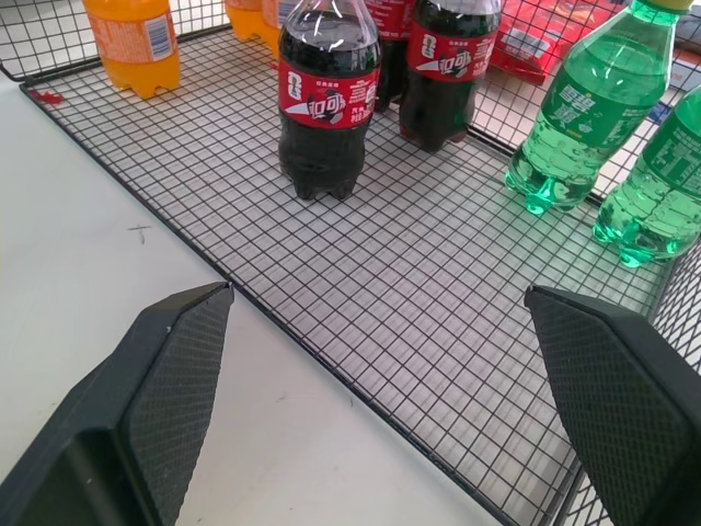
### Range to pixel column 211, row 345, in inches?
About 3.5 inches.

### Range to pixel column 606, row 449, in inches?
About 2.8 inches.

### Range to pixel column 401, row 459, in inches?
About 8.2 inches.

### Range to pixel column 58, row 82, in inches?
About 14.6 inches.

### Range to pixel column 105, row 226, in inches?
About 10.9 inches.

### Range to pixel column 420, row 248, in inches?
About 11.8 inches.

### how far between pixel column 105, row 226 and pixel column 211, row 345
[inches]
About 9.1 inches.

